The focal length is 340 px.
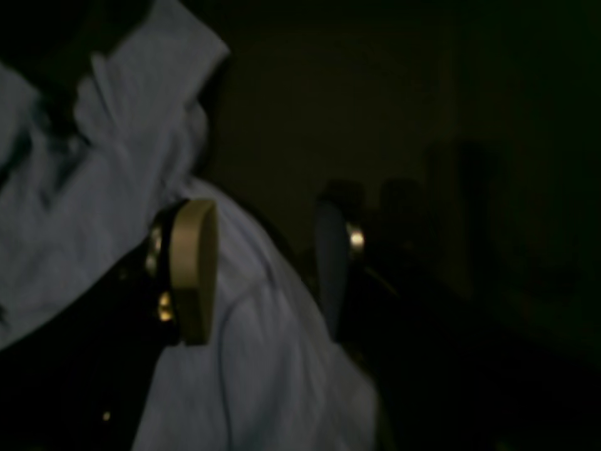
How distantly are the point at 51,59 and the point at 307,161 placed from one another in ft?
1.064

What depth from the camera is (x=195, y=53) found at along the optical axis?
314mm

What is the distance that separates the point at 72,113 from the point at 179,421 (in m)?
0.307

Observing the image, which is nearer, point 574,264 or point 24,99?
point 574,264

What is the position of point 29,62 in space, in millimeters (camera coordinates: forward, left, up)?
(361, 312, 189)

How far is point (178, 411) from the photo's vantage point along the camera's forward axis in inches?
9.54

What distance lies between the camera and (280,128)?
28.6cm

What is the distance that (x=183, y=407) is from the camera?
242mm

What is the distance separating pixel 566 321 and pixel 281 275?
0.584ft

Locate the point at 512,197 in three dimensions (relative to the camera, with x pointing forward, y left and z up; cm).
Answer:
(24.7, -14.1, 1.9)

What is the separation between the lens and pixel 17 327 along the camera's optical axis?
28.2 cm

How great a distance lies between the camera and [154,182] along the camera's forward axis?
29.2 centimetres

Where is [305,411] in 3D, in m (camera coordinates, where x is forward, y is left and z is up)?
(0.230, -0.003, -0.124)

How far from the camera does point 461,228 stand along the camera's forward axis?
24.7 cm

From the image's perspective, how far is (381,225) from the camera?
0.836 ft

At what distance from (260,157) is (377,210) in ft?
0.338

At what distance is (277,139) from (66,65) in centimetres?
26.4

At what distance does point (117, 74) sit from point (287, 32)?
0.565 ft

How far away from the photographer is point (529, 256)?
23.7cm
